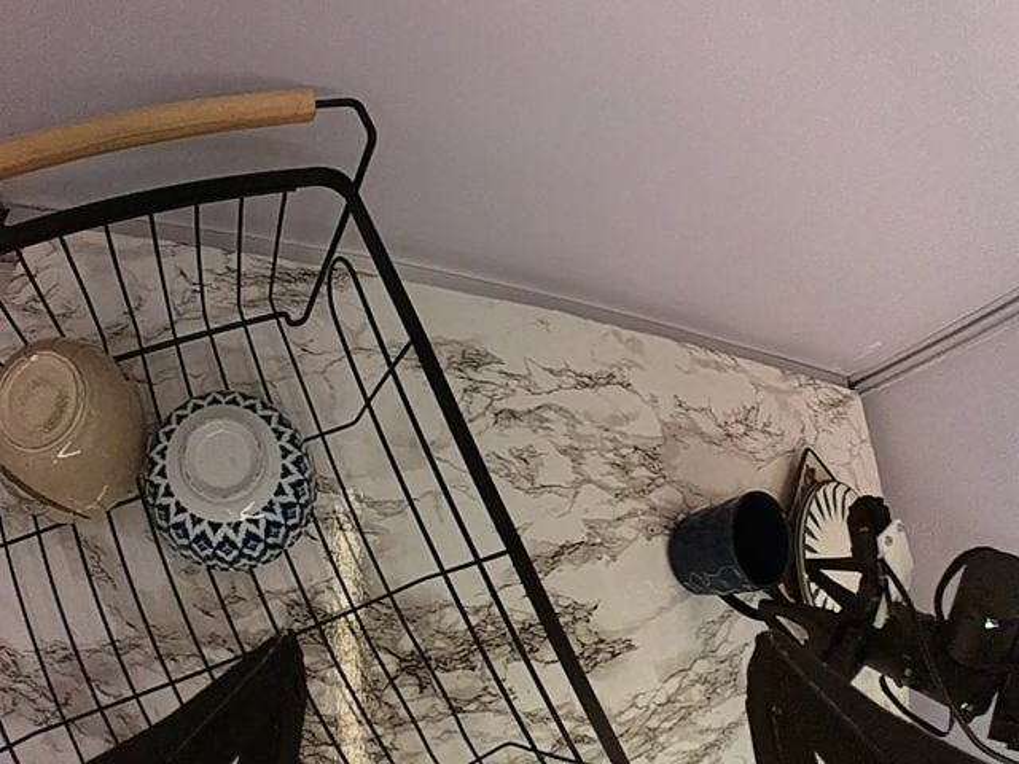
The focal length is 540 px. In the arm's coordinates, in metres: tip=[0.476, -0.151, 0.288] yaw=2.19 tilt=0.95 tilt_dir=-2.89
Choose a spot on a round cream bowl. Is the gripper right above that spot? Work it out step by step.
Round cream bowl: pixel (64, 427)
Going straight down, the gripper lands at: (338, 631)
Offset right in the image ~ -0.179 m
Offset up in the image ~ 0.087 m
Image right, in the arm's axes = (cos(yaw), sin(yaw)) = (cos(2.19), sin(2.19)) = (-0.580, 0.814)
Image up, in the arm's axes = (-sin(yaw), cos(yaw)) = (-0.814, -0.580)
Move = offset right * image right + offset up * image up = -0.179 * (-0.580, 0.814) + 0.087 * (-0.814, -0.580) = (0.033, -0.196) m
Target = tip + move = (0.476, -0.151) + (0.033, -0.196) = (0.509, -0.347) m
Length of the move = sqrt(0.033**2 + (-0.196)**2) = 0.199 m
Lined up (within 0.02 m)? 0.199 >= 0.02, so no
